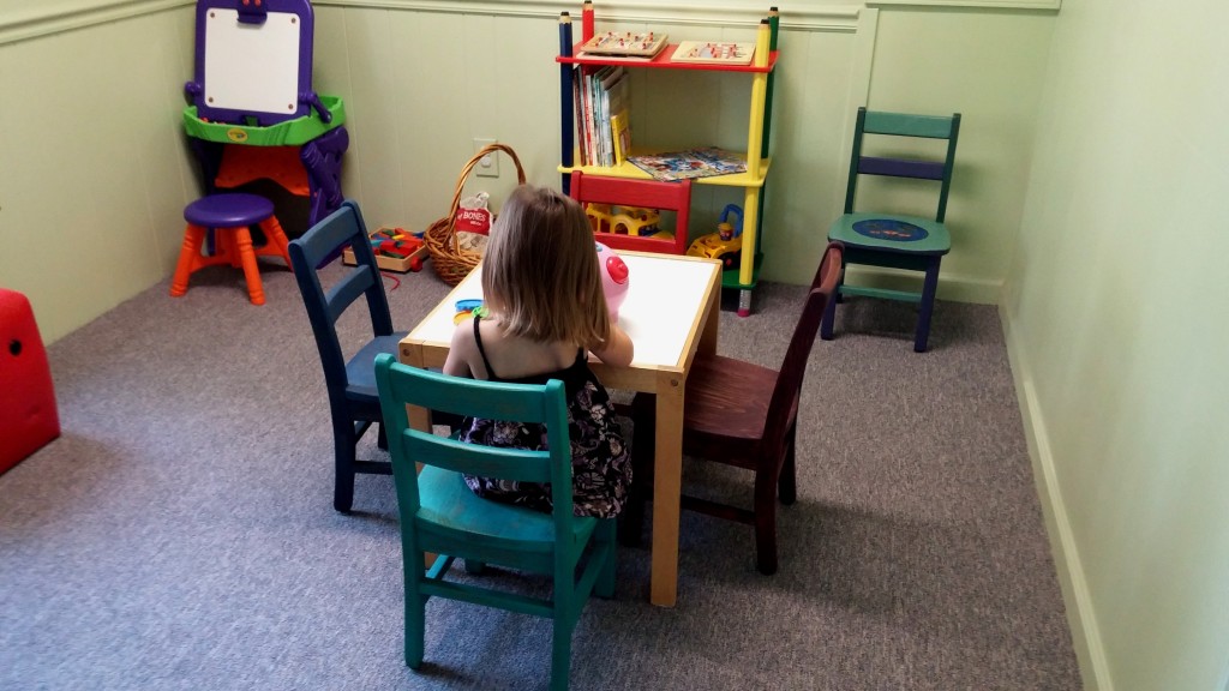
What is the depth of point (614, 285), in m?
1.969
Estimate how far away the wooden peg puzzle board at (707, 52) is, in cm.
310.3
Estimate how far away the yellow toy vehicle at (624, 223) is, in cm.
335.5
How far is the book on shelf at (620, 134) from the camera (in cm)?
330.5
